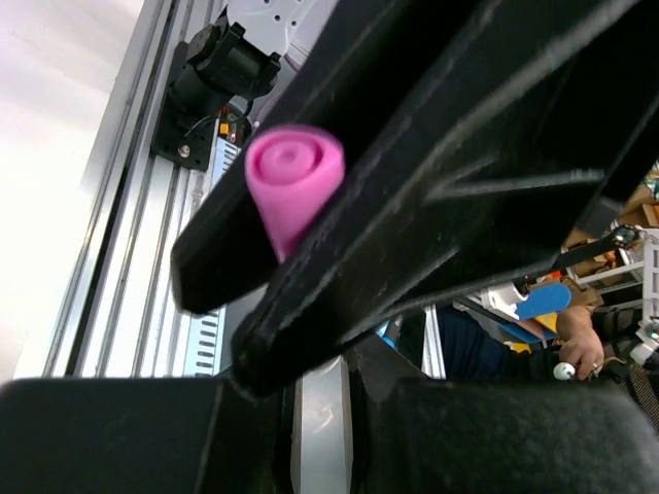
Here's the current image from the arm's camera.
**Please compute the straight-line distance between the spot at pixel x=497, y=352 and the spot at pixel x=104, y=38.
[a] 22 inches
[b] 6 inches
[c] 40 inches
[d] 12 inches**
c

**Please compute the straight-line distance between the spot at pixel x=170, y=166 and the spot at pixel x=100, y=225.
[a] 5 inches
[b] 9 inches**
a

**Please compute the straight-line distance between the spot at pixel x=629, y=368 and the spot at pixel x=58, y=197.
[a] 82 inches
[b] 38 inches**
b

**Let me know whether the spot at pixel x=497, y=352 is farther from the camera than 20 inches.
[a] No
[b] Yes**
b

**Say the depth of the spot at pixel x=104, y=38.
[a] 19 inches
[b] 13 inches
[c] 9 inches
[d] 7 inches**
a

**Is the spot at pixel x=170, y=166 nearer than 30 inches to the camera or not?
[a] No
[b] Yes**
b

**Distance to the spot at pixel x=629, y=368 exceeds distance to the spot at pixel x=100, y=225 by how much?
[a] 15 inches
[b] 7 inches**
a

**distance camera the spot at pixel x=58, y=197
[a] 15 inches
[b] 27 inches
[c] 8 inches
[d] 4 inches**
a

